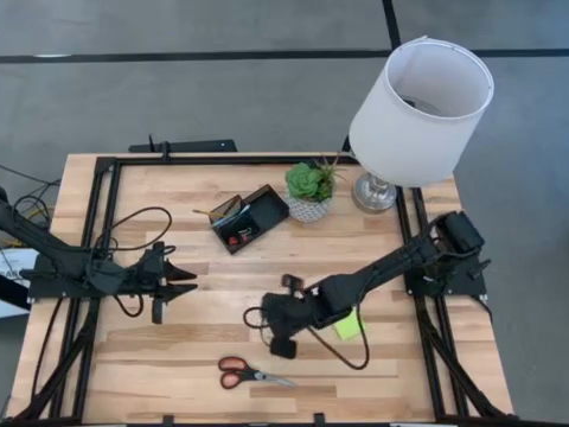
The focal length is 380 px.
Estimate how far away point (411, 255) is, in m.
0.656
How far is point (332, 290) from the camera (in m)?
0.714
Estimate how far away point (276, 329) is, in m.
0.732
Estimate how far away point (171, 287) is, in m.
0.815
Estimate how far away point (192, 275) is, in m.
0.860
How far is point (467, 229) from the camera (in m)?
0.664
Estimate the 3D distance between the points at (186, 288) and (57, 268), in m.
0.317
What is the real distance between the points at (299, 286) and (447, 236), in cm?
34.1
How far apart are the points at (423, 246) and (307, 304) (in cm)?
23.7
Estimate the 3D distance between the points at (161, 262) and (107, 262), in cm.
15.1
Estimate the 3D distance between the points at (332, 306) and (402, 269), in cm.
14.4
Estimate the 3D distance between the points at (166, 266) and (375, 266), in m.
0.450
